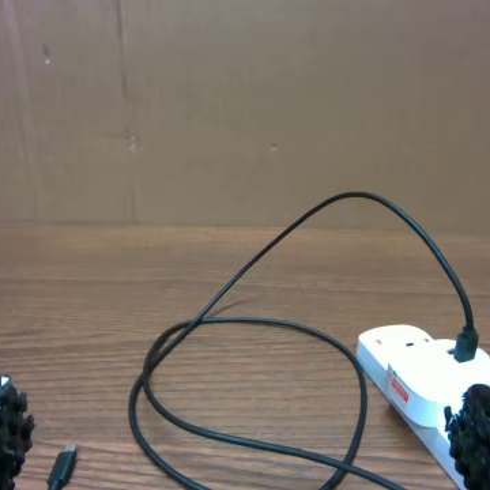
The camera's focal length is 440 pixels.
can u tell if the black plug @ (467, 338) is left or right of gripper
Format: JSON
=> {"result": "right"}
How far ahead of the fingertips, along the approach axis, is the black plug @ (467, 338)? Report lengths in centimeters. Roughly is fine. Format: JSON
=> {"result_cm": 16}
